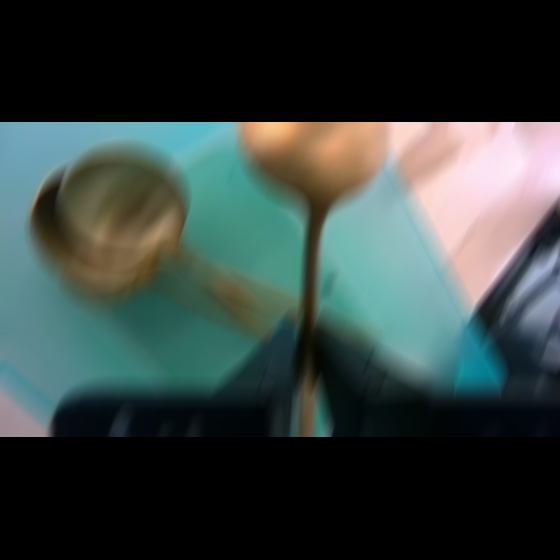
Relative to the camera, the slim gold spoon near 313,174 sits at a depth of 3.0 inches.
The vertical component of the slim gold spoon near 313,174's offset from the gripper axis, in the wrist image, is 2.2 inches up.
